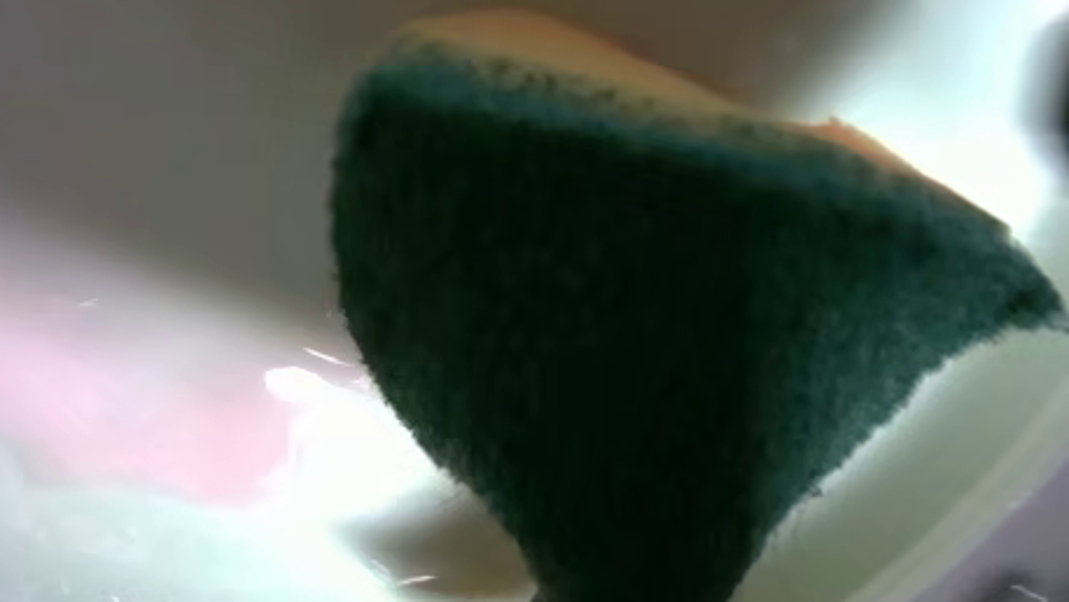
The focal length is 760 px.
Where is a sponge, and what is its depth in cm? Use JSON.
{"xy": [664, 281], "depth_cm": 6.1}
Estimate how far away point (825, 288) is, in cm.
6.3
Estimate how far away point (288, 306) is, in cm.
8.8
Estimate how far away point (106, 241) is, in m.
0.078
